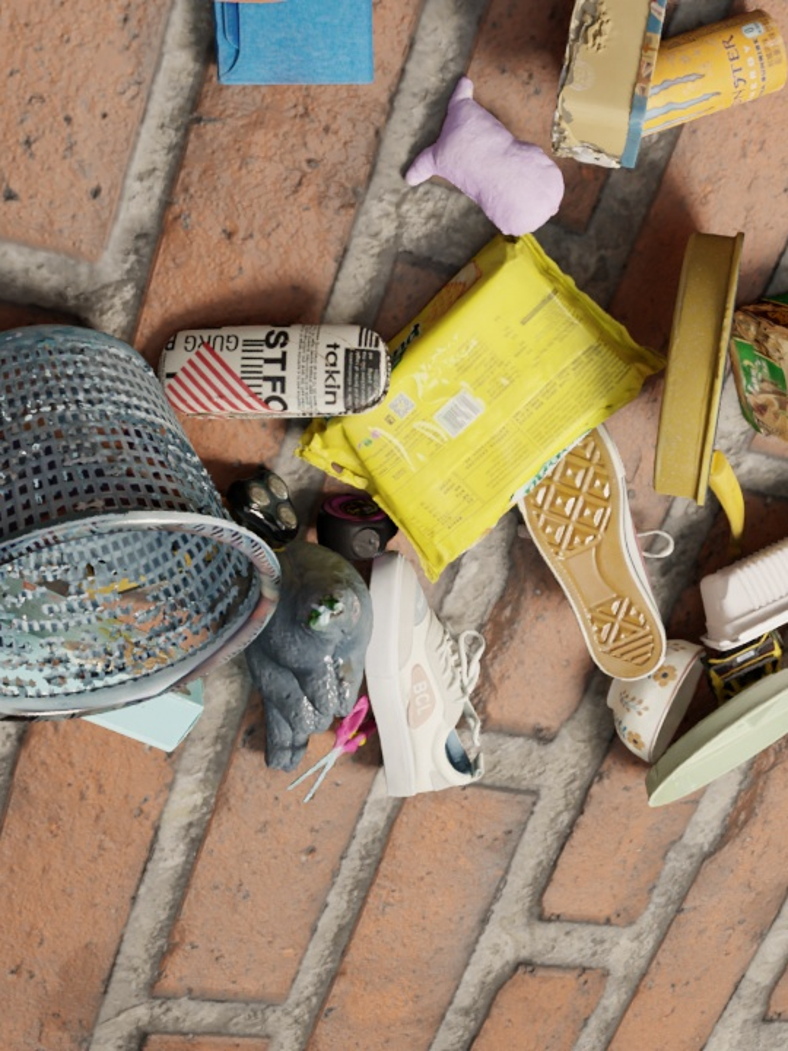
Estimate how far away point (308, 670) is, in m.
0.957
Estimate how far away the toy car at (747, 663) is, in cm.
119.6
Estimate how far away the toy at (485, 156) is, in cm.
93.1
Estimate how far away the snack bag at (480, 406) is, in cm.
98.9
